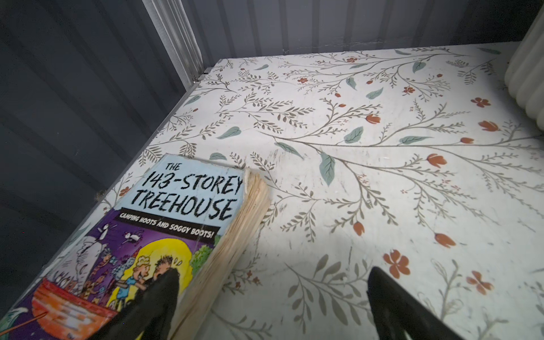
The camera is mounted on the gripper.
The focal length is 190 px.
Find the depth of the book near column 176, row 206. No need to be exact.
16 cm
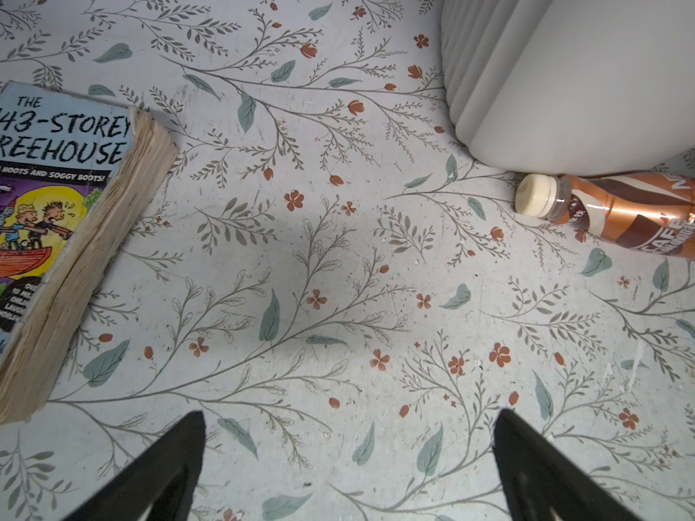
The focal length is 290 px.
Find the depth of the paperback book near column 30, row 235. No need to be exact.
19 cm
